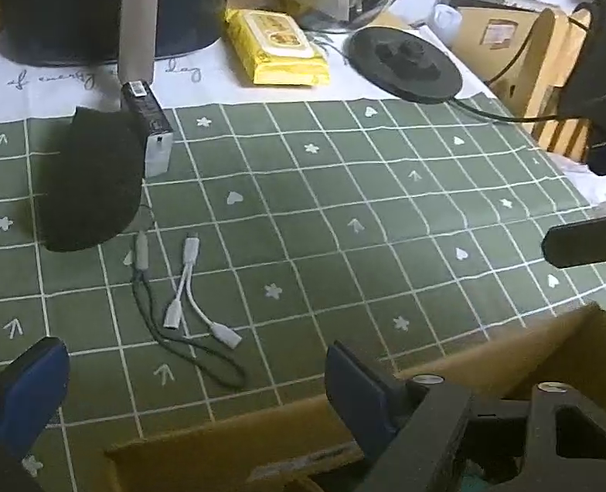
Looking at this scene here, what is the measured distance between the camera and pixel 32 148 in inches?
18.17

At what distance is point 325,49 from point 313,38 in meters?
0.024

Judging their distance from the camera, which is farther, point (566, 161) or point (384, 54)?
point (566, 161)

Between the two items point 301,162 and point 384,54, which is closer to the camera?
point 301,162

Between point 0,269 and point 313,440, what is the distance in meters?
0.278

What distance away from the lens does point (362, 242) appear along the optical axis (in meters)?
0.498

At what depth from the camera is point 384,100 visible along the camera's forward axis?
0.648 m

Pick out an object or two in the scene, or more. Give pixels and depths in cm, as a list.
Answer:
- brown cardboard box [530,364]: 30.1 cm
- black soft pouch [90,187]: 40.3 cm

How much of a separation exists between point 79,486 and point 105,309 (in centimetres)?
13.1

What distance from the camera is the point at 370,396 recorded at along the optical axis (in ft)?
0.373

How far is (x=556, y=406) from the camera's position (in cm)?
9.1

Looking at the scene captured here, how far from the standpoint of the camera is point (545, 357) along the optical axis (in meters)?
0.309

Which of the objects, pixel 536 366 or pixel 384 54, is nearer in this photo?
pixel 536 366

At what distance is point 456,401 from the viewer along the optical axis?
97mm

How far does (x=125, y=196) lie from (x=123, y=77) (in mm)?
133

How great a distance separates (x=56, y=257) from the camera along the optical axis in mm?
402

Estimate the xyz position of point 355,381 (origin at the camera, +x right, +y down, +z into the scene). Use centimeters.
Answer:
(1.2, 2.9, 12.2)

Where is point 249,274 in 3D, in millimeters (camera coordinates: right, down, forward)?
(-41, 22, 444)
